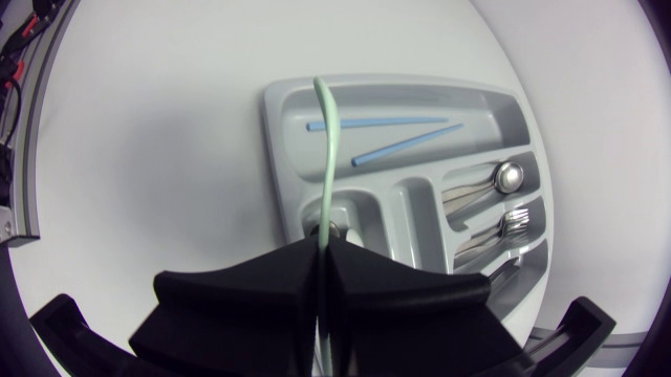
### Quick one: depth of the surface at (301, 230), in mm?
155

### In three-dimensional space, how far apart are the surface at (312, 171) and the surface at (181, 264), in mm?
133

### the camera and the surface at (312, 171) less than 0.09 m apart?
No.

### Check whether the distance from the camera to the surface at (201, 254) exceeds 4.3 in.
Yes.

